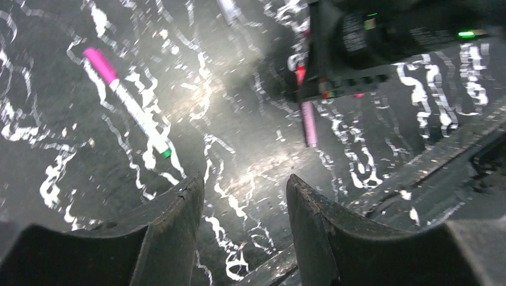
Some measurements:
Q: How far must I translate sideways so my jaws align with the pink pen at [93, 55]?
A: Left: 0.162 metres.
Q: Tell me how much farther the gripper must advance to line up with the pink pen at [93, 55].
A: ~0.166 metres.
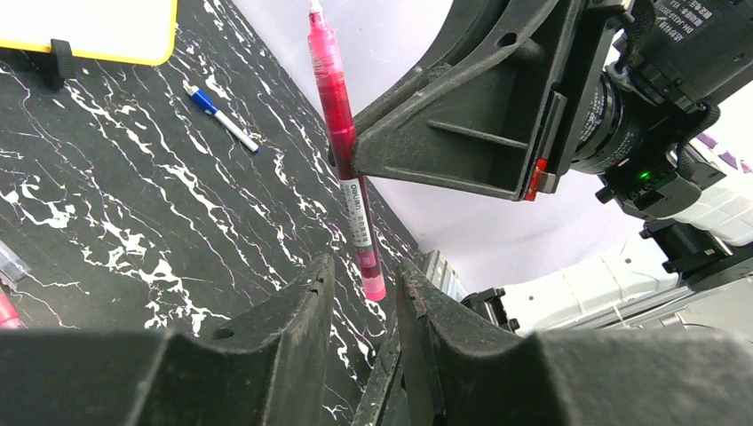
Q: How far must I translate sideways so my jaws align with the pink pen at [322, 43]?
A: Left: 0.013 metres.
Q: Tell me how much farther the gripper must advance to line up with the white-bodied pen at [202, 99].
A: ~0.332 metres.
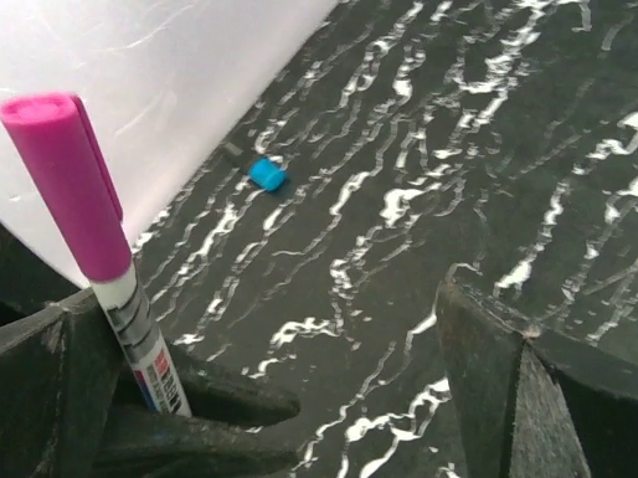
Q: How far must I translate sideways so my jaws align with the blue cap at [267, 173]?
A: Left: 0.032 metres.
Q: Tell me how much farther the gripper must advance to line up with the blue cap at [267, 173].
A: ~0.315 metres.
